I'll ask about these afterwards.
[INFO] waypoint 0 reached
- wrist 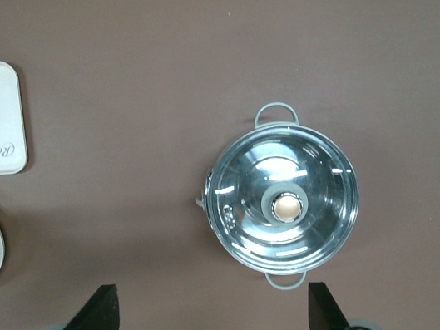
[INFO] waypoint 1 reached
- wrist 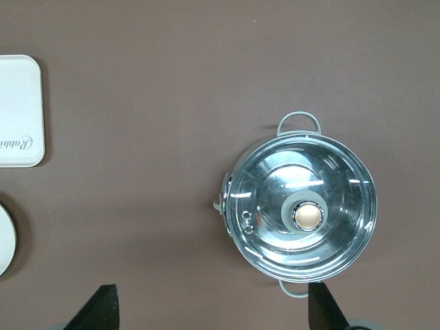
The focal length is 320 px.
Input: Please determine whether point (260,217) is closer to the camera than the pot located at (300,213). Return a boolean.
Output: False
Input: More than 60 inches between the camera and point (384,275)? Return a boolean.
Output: False
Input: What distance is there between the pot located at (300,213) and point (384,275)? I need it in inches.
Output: 12.4 inches.
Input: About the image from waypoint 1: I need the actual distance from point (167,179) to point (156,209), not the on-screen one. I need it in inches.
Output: 2.6 inches.
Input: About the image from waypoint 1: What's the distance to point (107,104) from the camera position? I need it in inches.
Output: 25.7 inches.
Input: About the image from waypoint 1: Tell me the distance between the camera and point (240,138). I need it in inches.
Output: 25.2 inches.
